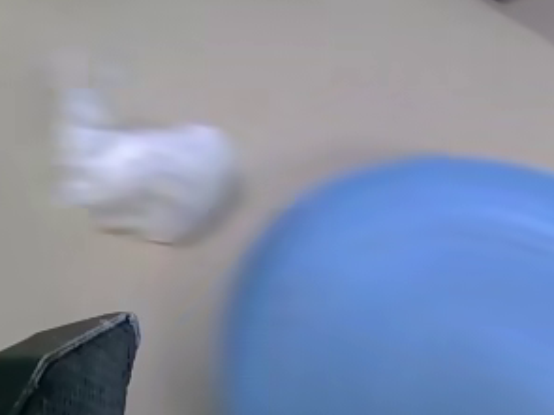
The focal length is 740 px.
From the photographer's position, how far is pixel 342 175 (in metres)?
0.278

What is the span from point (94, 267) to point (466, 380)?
4.47 inches

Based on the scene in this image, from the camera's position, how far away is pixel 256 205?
25.4 centimetres

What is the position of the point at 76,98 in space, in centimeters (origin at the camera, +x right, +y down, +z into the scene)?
(-7.2, -3.8, 27.7)

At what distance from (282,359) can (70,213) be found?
0.084 m

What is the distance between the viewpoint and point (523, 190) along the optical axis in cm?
26.9

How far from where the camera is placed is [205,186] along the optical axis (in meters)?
0.243

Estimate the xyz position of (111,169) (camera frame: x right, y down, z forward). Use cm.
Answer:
(-4.6, -1.0, 21.6)

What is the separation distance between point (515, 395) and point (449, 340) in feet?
0.082

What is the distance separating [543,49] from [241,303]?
28.1 cm

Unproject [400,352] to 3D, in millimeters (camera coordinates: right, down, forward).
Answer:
(36, 42, 211)

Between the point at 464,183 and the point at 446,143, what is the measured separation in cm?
4.9

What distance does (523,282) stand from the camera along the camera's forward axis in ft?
0.811

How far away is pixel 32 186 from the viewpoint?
0.241 meters

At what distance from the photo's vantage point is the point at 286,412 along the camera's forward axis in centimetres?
18.6

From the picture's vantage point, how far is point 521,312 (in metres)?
0.236

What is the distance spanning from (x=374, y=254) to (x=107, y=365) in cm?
15.7

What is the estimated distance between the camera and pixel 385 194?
0.842 ft
